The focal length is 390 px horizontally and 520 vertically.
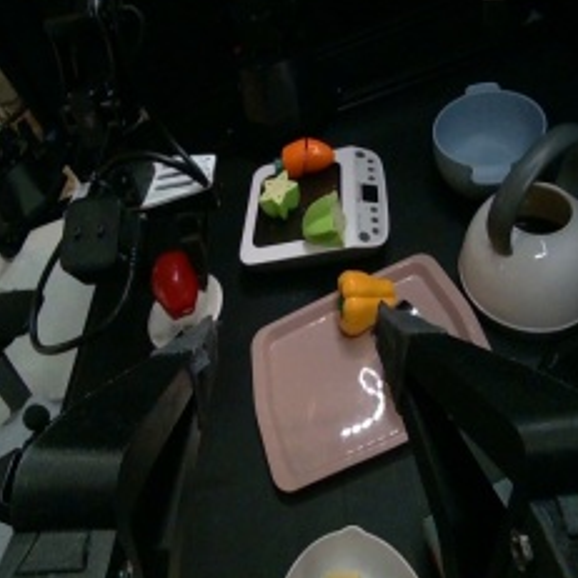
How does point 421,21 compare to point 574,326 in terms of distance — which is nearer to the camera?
point 574,326

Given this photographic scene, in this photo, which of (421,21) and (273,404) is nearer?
(273,404)

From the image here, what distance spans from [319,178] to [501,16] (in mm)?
428

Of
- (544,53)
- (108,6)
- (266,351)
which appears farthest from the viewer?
(544,53)

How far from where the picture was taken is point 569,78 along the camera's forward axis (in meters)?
0.581

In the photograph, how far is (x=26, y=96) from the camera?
0.678 metres

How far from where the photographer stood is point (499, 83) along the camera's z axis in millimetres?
617

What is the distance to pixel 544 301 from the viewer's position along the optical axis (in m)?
0.365

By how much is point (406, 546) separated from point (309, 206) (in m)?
0.322

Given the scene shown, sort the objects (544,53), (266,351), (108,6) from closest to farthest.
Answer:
(108,6), (266,351), (544,53)

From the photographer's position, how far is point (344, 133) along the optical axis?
25.69 inches

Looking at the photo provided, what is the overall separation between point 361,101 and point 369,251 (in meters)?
0.291

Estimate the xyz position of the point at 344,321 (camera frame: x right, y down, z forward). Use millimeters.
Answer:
(59, 26, 428)

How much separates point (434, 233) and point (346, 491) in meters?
0.263

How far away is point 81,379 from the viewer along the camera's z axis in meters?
0.515

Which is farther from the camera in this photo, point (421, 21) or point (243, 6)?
point (421, 21)

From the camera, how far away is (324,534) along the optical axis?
1.113 ft

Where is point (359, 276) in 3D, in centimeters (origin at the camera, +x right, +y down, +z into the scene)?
(7.7, -1.0, 43.5)

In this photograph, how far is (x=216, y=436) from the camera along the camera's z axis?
1.366ft

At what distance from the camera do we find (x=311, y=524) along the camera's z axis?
34.5 centimetres

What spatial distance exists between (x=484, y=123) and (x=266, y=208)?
0.317 m

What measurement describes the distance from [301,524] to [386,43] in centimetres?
62.8

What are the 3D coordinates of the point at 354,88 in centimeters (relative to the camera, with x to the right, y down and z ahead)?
(11.7, -27.1, 70.6)
